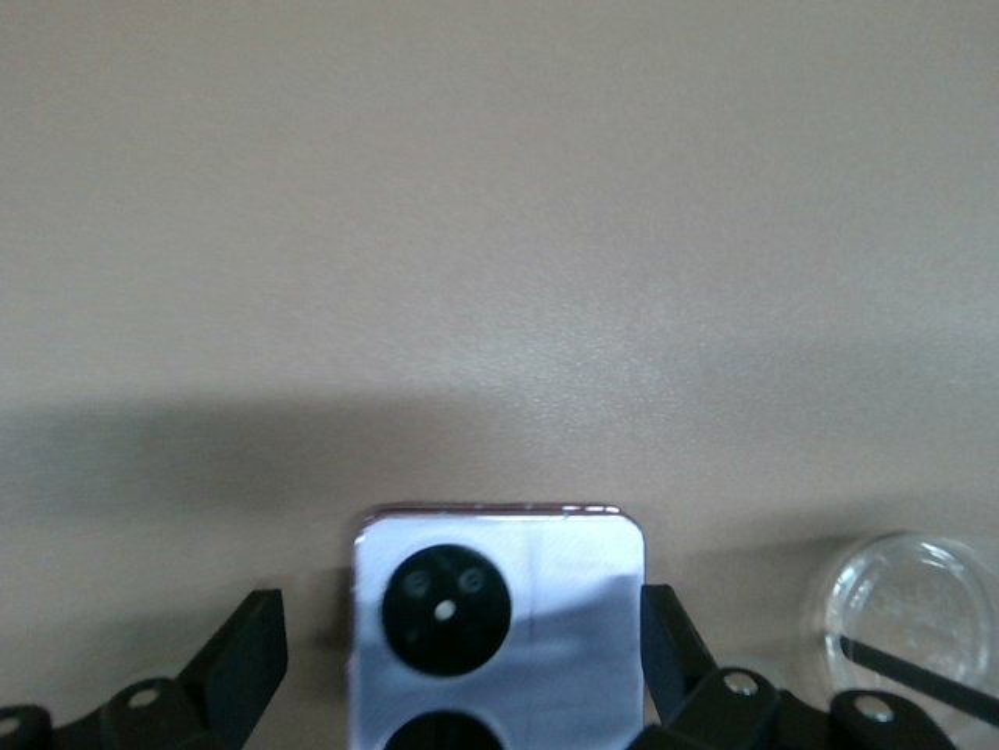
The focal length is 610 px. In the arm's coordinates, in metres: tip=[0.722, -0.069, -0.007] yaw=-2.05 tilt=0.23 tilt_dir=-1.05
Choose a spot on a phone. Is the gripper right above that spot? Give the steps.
Phone: pixel (497, 610)
Where the gripper would land: (463, 597)
Error right in the picture ≈ 0.009 m
Error up in the picture ≈ -0.003 m
Picture right, in the arm's axes = (cos(yaw), sin(yaw)) = (cos(-2.05), sin(-2.05)) = (-0.461, -0.887)
Picture up, in the arm's axes = (-sin(yaw), cos(yaw)) = (0.887, -0.461)
Move = error right × picture right + error up × picture up = 0.009 × (-0.461, -0.887) + (-0.003) × (0.887, -0.461) = (-0.007, -0.007) m
Goal = tip + move = (0.722, -0.069) + (-0.007, -0.007) = (0.715, -0.076) m
Length of the move = √((-0.007)² + (-0.007)²) = 0.010 m
Lined up (within 0.02 m)? 0.010 < 0.02, so yes
